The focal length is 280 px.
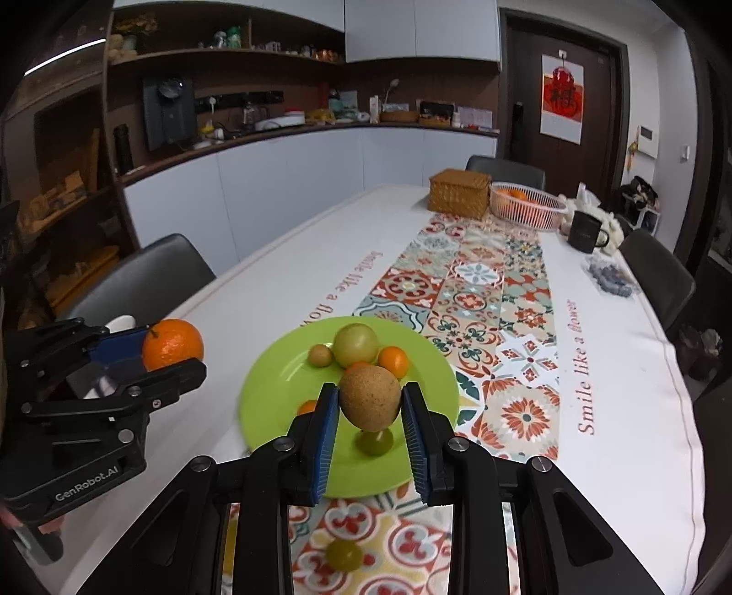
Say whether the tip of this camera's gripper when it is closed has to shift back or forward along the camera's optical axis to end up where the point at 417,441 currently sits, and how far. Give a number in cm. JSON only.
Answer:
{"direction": "back", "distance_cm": 4.8}

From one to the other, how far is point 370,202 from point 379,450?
76.7cm

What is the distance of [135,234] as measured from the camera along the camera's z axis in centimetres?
65.3

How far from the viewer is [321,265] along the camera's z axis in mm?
516

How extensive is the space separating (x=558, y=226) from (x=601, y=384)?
1.975ft

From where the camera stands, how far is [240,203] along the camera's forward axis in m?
1.018

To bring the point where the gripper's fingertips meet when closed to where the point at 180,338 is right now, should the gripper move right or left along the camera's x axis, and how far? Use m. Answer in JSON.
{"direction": "left", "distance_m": 0.104}

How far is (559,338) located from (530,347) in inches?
2.48

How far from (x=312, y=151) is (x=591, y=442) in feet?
5.170

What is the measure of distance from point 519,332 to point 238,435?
375 mm

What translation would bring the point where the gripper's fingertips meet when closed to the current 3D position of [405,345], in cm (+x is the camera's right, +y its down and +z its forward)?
(4.0, -0.2, 19.5)

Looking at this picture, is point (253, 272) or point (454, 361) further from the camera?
point (253, 272)

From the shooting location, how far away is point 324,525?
7.23 inches

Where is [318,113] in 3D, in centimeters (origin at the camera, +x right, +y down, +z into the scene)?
(-37.2, -145.2, 163.0)

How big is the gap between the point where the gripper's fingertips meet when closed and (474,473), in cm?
7.3

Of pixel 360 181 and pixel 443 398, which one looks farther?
pixel 360 181

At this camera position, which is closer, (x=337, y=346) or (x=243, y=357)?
(x=337, y=346)

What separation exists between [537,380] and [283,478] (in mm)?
322

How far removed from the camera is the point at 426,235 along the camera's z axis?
0.617 metres

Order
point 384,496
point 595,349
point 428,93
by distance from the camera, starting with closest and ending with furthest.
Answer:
point 384,496 < point 595,349 < point 428,93

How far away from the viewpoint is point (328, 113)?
1.658 meters

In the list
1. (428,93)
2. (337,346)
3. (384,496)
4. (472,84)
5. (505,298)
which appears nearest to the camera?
(384,496)

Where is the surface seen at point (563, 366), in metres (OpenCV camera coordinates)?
(0.254, 0.067, 0.304)

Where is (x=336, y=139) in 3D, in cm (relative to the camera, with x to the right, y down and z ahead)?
(-19.8, -103.9, 143.6)

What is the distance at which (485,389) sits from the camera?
28.9 cm

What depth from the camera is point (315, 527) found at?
18.2 centimetres

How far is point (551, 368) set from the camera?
0.305 metres
